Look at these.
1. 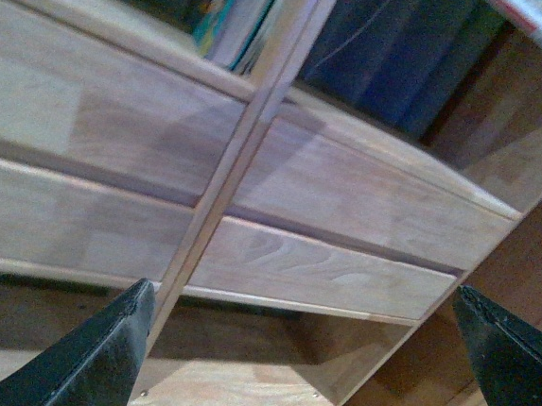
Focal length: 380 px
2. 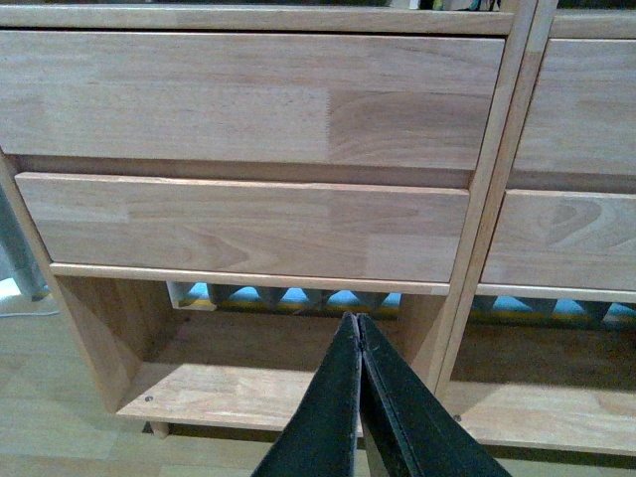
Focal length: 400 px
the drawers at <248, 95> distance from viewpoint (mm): 392
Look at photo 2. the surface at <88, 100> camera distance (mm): 408
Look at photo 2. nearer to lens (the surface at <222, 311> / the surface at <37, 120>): surface at <37, 120>
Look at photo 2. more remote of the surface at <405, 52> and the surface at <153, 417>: surface at <153, 417>
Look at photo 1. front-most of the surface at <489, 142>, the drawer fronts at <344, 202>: drawer fronts at <344, 202>
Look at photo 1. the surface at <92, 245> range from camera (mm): 466
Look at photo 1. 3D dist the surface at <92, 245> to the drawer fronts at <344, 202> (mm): 347
